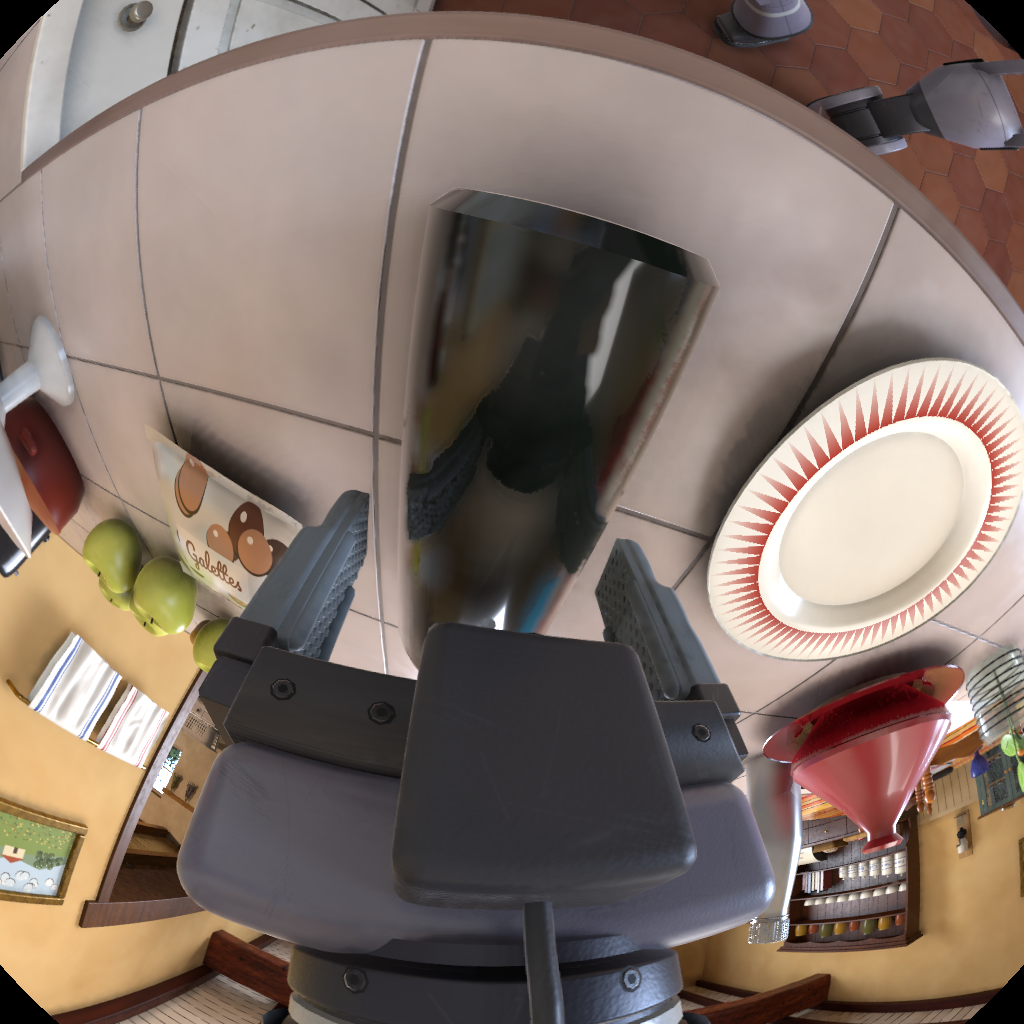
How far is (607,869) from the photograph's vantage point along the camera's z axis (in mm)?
28

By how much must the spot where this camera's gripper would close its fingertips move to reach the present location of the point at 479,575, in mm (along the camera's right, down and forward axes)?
(-1, 5, -38)

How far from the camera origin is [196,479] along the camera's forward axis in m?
0.208

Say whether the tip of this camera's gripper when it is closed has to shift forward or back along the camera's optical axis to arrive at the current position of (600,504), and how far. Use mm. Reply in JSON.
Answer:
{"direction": "back", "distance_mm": 51}

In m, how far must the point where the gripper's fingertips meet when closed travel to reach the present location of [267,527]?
0.153

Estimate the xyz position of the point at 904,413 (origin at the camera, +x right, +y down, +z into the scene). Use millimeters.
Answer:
(150, -38, 103)

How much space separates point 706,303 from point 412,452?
0.081 meters

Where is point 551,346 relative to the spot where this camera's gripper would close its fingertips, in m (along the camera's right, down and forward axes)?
(0.016, -0.044, -0.086)

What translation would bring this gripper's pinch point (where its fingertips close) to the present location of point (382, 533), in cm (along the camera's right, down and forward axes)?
(-6.7, -0.1, 7.6)

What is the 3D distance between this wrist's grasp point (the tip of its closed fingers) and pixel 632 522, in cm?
7.4

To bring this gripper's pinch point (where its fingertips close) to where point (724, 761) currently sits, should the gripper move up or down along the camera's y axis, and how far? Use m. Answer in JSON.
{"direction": "down", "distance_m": 0.035}

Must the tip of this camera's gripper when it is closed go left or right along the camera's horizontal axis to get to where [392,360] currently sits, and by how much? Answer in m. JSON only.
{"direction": "left", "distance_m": 0.041}

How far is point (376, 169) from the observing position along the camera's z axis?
10.6 cm

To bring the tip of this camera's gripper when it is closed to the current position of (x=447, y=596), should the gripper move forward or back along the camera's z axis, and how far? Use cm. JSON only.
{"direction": "back", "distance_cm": 2.6}

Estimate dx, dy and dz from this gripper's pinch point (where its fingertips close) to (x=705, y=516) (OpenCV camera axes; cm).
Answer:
(9.9, -1.1, 2.0)

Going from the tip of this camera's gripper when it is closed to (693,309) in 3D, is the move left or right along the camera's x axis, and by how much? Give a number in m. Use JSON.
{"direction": "right", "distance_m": 0.045}

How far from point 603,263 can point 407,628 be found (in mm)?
155

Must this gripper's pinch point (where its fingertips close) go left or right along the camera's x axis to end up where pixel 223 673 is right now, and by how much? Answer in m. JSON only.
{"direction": "left", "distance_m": 0.050}

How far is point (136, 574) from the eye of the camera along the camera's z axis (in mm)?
336

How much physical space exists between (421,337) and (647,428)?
5.7cm
